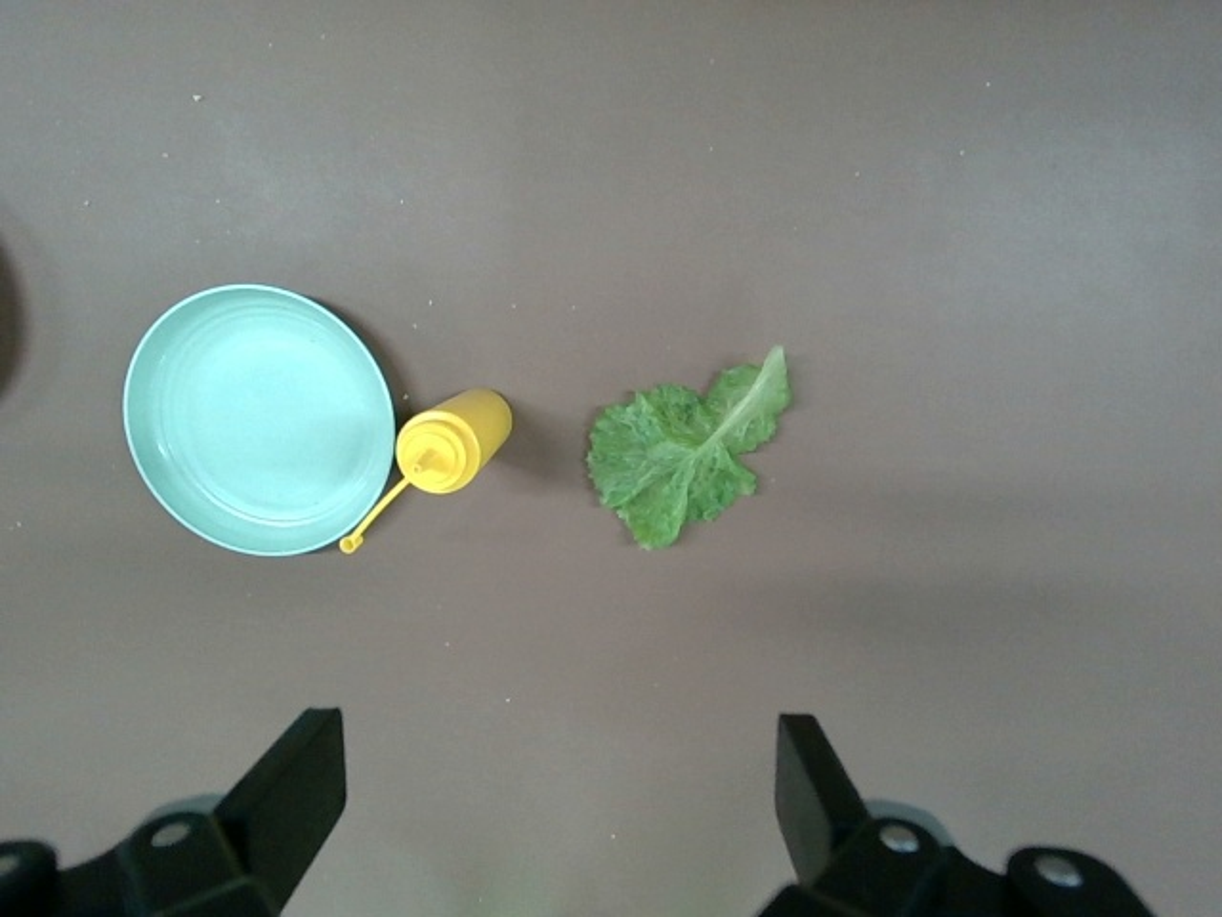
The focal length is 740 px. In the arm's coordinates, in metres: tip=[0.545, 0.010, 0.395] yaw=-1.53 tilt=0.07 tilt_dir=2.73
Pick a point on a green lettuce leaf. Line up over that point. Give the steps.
Green lettuce leaf: at (686, 446)
Where the gripper would land: (611, 450)
Gap right in the picture ~ 0.054 m
Gap up in the picture ~ 0.005 m
Picture right, in the arm's axes = (cos(yaw), sin(yaw)) = (cos(-1.53), sin(-1.53)) = (0.041, -0.999)
Picture up, in the arm's axes = (-sin(yaw), cos(yaw)) = (0.999, 0.041)
Move = gap right * picture right + gap up * picture up = 0.054 * (0.041, -0.999) + 0.005 * (0.999, 0.041) = (0.007, -0.054) m
New position = tip + move = (0.545, 0.010) + (0.007, -0.054) = (0.552, -0.044) m
Length of the move = sqrt(0.007**2 + (-0.054)**2) = 0.054 m
Lined up to begin with (within 0.02 m)? 0.054 >= 0.02, so no
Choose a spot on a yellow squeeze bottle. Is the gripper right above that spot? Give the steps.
Yellow squeeze bottle: at (453, 440)
Where the gripper would land: (611, 450)
Gap right in the picture ~ -0.083 m
Gap up in the picture ~ 0.029 m
Picture right, in the arm's axes = (cos(yaw), sin(yaw)) = (cos(-1.53), sin(-1.53)) = (0.041, -0.999)
Picture up, in the arm's axes = (-sin(yaw), cos(yaw)) = (0.999, 0.041)
Move = gap right * picture right + gap up * picture up = -0.083 * (0.041, -0.999) + 0.029 * (0.999, 0.041) = (0.026, 0.084) m
New position = tip + move = (0.545, 0.010) + (0.026, 0.084) = (0.571, 0.094) m
Length of the move = sqrt(0.026**2 + 0.084**2) = 0.088 m
Lined up (within 0.02 m)? 0.088 >= 0.02, so no
